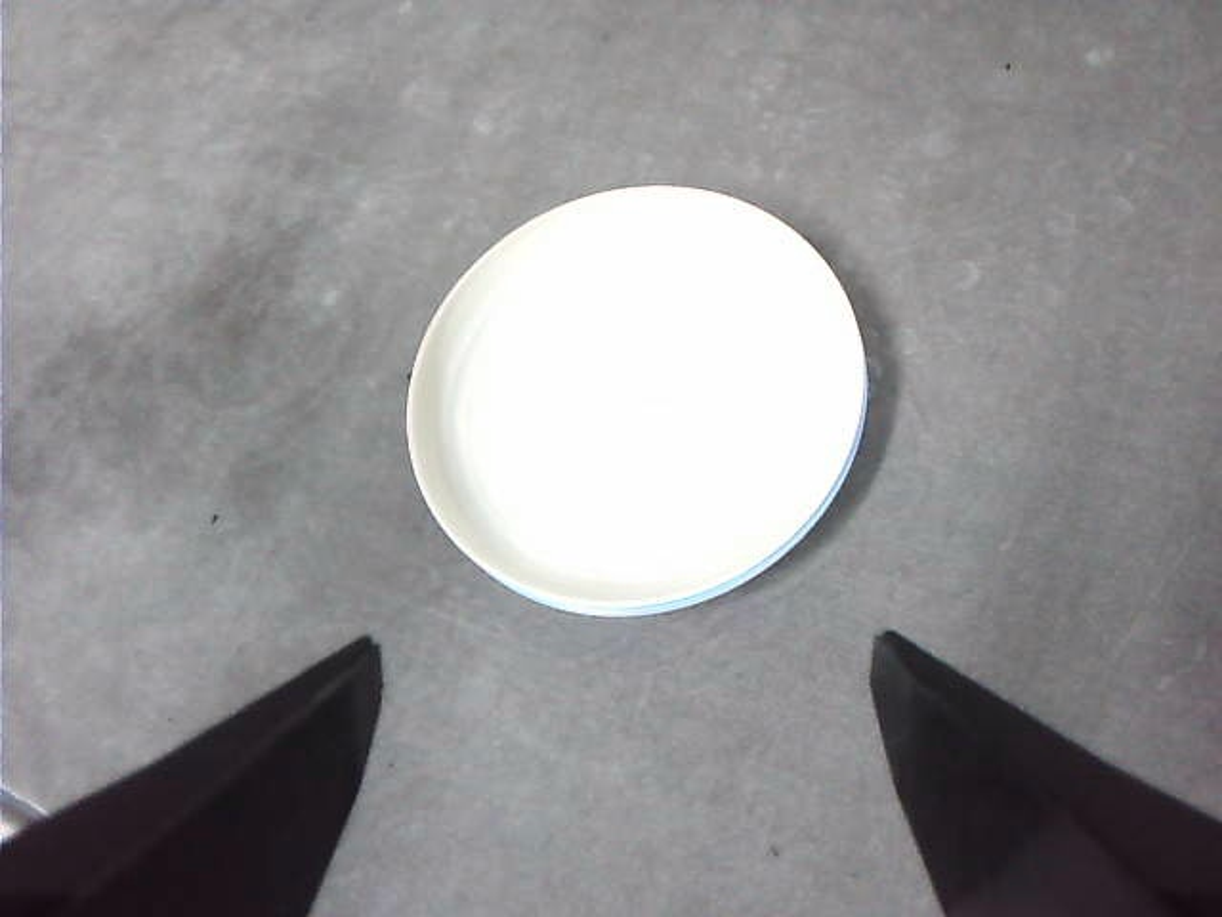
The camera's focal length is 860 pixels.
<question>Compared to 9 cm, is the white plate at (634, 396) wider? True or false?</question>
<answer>true</answer>
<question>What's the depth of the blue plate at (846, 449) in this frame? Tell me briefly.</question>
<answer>The blue plate at (846, 449) is at a depth of 34.8 cm.</answer>
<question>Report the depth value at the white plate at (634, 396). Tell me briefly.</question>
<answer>The white plate at (634, 396) sits 40.3 cm from the camera.</answer>
